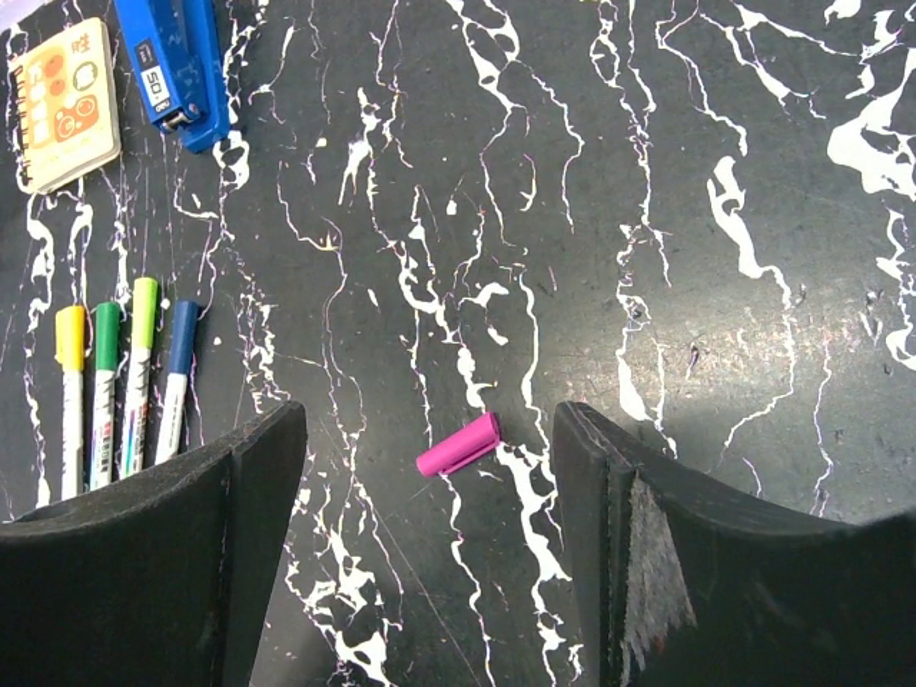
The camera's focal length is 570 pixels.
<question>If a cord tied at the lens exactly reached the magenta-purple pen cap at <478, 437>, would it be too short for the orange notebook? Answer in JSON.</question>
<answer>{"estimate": "yes"}</answer>
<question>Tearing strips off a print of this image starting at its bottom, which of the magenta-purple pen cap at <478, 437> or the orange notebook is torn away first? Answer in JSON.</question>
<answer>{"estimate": "the magenta-purple pen cap"}</answer>
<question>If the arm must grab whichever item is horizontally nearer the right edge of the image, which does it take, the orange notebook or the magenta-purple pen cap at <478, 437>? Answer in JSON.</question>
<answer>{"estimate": "the magenta-purple pen cap"}</answer>
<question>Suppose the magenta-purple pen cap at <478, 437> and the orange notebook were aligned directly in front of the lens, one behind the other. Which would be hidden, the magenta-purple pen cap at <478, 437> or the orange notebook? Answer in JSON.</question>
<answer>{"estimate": "the orange notebook"}</answer>
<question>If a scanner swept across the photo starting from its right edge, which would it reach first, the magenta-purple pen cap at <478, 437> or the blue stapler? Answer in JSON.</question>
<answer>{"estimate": "the magenta-purple pen cap"}</answer>
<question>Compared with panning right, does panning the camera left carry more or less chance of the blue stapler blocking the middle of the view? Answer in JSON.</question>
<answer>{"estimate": "more"}</answer>
